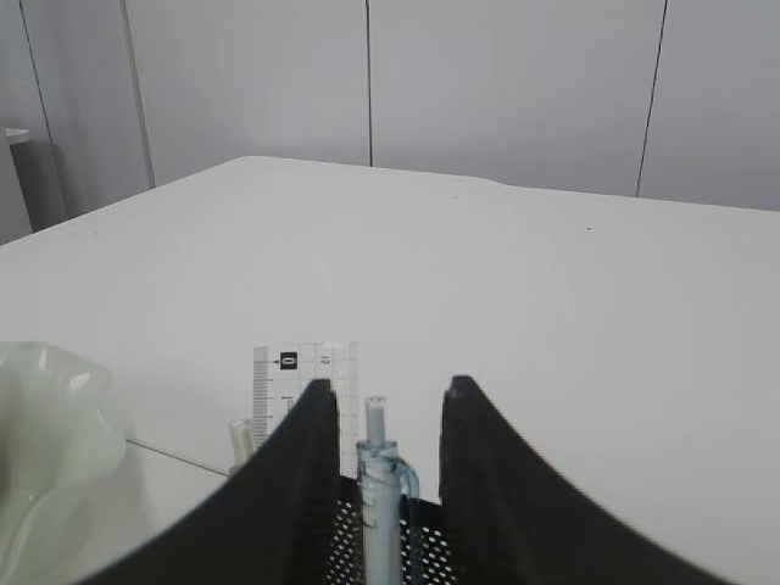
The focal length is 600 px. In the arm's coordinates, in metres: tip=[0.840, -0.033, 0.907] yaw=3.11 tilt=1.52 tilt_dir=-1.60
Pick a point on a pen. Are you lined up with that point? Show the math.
Pen: at (379, 483)
Going straight down, the gripper lands: below the image
Offset right in the image ≈ -0.002 m
Offset up in the image ≈ -0.010 m (measured parallel to the ground, though from here the point appears above the landing spot)
Image right, in the arm's axes = (cos(yaw), sin(yaw)) = (cos(3.11), sin(3.11)) = (-1.000, 0.032)
Image up, in the arm's axes = (-sin(yaw), cos(yaw)) = (-0.032, -1.000)
Move = offset right × image right + offset up × image up = -0.002 × (-1.000, 0.032) + (-0.010) × (-0.032, -1.000) = (0.002, 0.010) m
Target = tip + move = (0.840, -0.033) + (0.002, 0.010) = (0.842, -0.023) m
Distance to move = √(0.002² + 0.010²) = 0.010 m
Lined up (within 0.02 m)? 0.010 < 0.02, so yes
